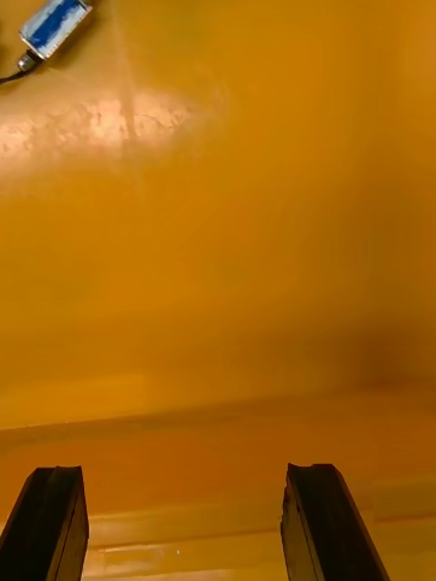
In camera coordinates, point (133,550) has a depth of 0.195 meters.
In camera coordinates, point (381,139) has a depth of 0.217 meters.
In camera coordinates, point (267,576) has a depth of 0.280 meters.
